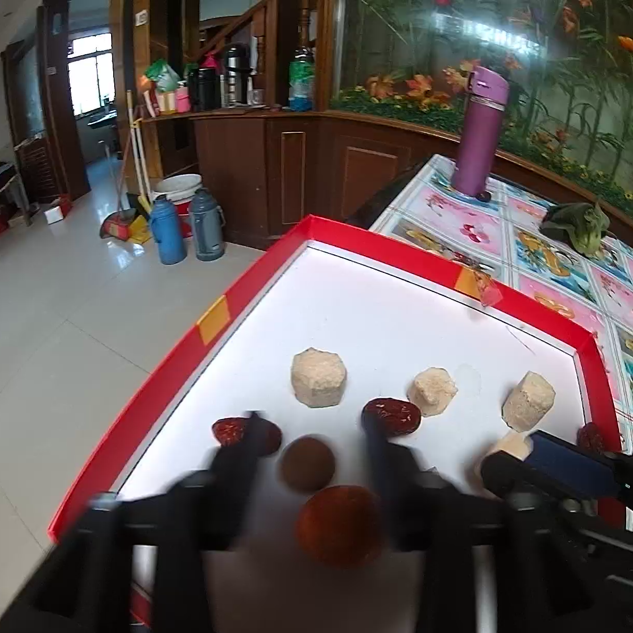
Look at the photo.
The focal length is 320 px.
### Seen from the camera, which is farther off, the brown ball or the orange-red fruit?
The brown ball.

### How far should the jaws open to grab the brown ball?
Around 2.5 centimetres.

